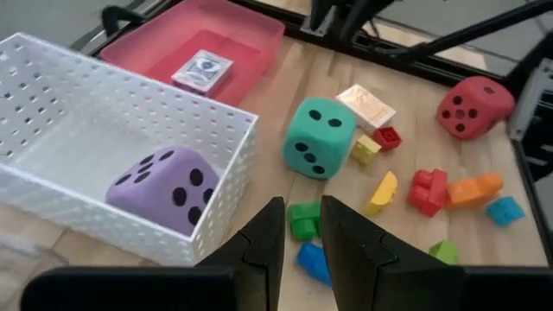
To get the purple die located at (164, 189) out of the picture by the shortest sideways route, do I slide it left or right?

left

Would the horizontal pixel coordinate of the centre be smaller than that of the purple die located at (164, 189)?

no

Does the teal die located at (321, 128) fall short of being as far from the camera as the purple die located at (164, 189)?

no

If the gripper traveled in a straight line from the camera to each object, which trip would be longer, the purple die located at (164, 189) or the teal die located at (321, 128)?

the teal die

If the gripper ignored the item closer to the image's top edge, which of the teal die located at (321, 128) or the purple die located at (164, 189) would it pick?

the purple die

